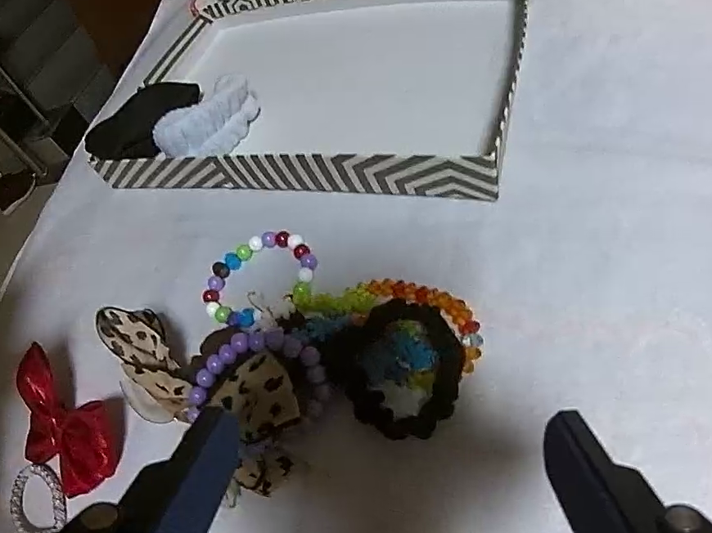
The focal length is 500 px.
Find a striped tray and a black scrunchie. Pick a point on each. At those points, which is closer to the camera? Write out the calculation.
Striped tray: at (334, 172), depth ≈ 28.6 cm
Black scrunchie: at (343, 353), depth ≈ 23.7 cm
Compare the depths: 23.7 < 28.6
Closer to the camera: black scrunchie
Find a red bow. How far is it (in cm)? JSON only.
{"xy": [79, 434], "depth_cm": 24.6}
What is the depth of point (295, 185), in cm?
31.0
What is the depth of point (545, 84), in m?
0.31
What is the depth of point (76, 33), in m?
2.11
